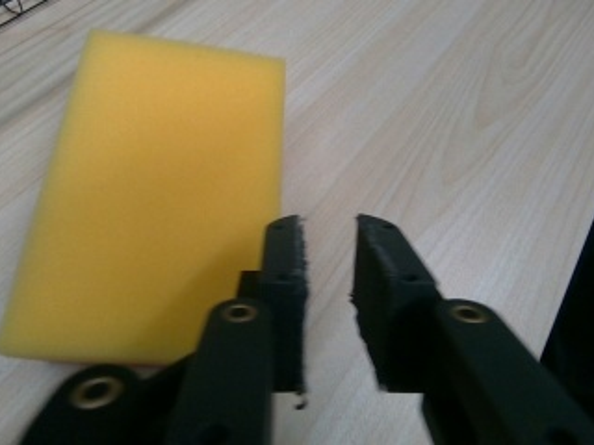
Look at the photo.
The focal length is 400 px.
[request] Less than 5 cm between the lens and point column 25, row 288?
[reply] No
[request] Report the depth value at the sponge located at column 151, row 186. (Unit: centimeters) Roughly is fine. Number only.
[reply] 12
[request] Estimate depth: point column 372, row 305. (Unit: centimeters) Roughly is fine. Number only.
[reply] 9
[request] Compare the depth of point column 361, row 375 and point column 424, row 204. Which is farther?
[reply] point column 424, row 204
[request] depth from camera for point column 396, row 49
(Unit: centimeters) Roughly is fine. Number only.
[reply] 21
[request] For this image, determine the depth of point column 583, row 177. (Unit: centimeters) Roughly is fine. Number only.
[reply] 20
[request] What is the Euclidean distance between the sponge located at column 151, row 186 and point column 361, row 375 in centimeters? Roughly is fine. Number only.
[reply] 10
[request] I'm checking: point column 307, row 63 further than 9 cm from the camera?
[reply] Yes
